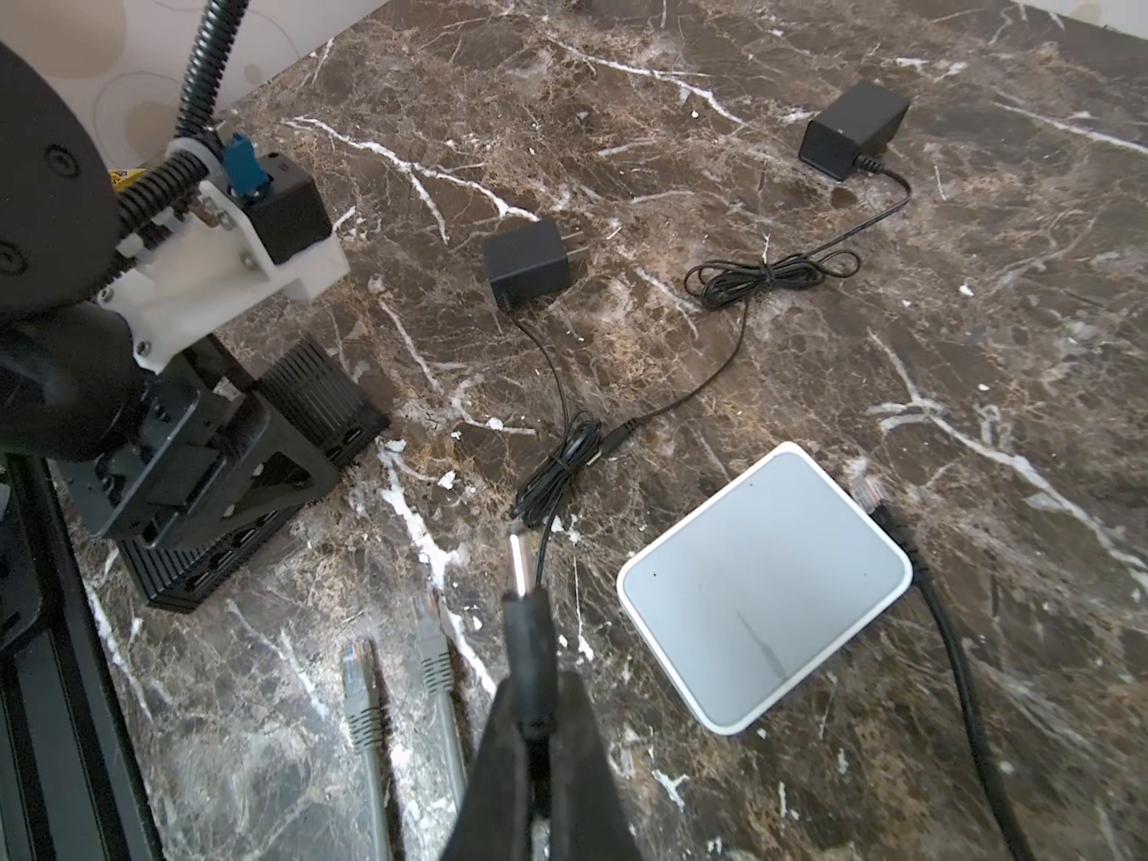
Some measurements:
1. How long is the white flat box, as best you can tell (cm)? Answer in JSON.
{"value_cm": 10.3}
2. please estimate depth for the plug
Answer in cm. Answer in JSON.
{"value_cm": 7.5}
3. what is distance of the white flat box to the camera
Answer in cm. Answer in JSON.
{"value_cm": 19.5}
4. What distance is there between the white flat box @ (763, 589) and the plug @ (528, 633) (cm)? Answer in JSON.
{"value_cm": 15.5}
